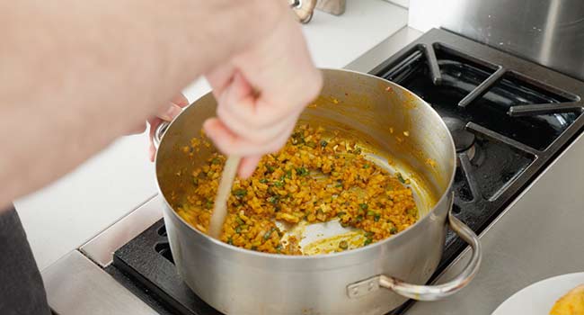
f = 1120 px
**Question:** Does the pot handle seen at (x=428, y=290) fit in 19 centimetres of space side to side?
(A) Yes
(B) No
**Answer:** (A)

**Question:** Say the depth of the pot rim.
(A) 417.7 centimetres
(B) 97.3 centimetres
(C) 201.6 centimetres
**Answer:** (B)

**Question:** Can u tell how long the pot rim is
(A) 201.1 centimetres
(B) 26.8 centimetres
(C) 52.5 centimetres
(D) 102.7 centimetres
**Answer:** (B)

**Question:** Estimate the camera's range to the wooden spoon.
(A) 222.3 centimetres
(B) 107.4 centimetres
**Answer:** (B)

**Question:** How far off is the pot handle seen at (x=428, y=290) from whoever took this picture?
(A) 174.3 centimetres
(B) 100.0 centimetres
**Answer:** (B)

